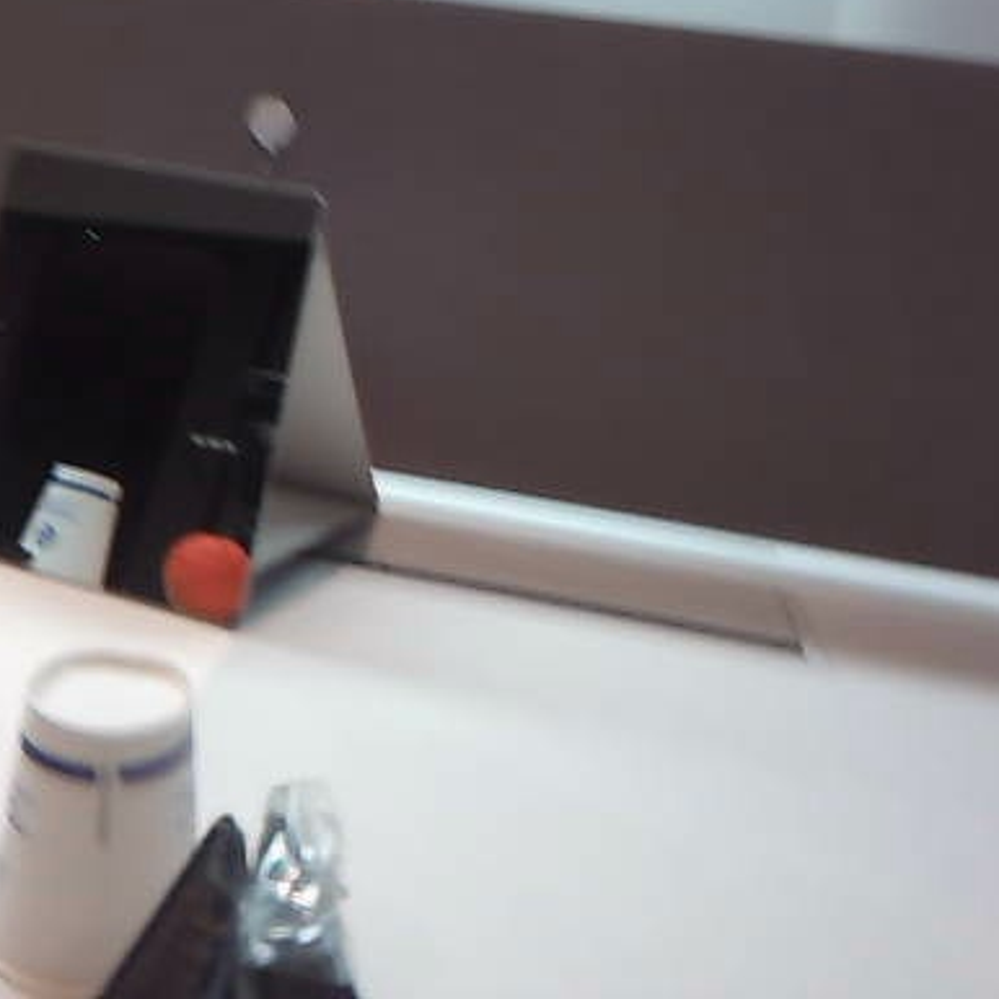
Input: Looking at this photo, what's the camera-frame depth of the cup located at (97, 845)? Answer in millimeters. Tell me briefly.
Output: Estimated at 361 mm.
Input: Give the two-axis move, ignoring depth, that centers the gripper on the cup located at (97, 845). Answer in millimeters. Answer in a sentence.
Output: Correction is 77 mm left and 229 mm down.
